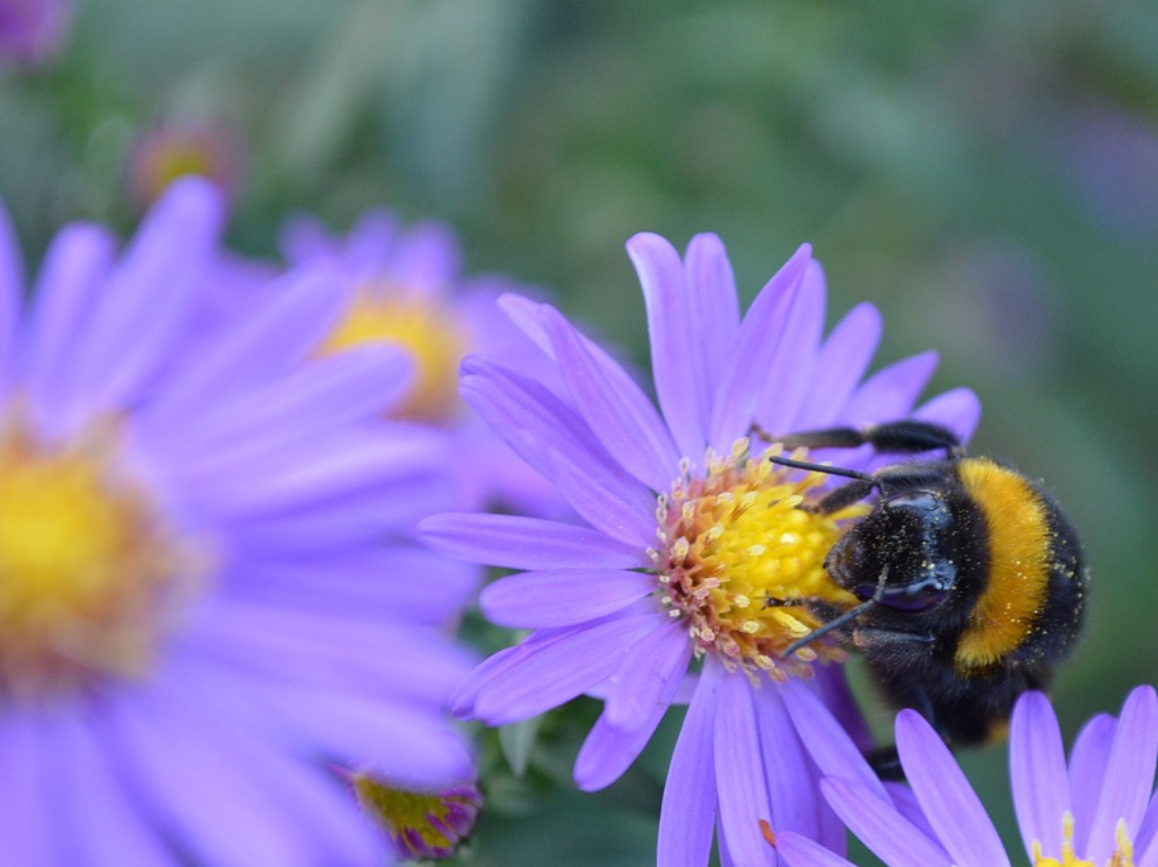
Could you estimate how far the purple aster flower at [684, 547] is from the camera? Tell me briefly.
Around 11.9 centimeters.
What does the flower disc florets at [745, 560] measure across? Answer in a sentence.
I'd say 1.1 centimeters.
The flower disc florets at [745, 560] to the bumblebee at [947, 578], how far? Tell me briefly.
Roughly 1.0 centimeters.
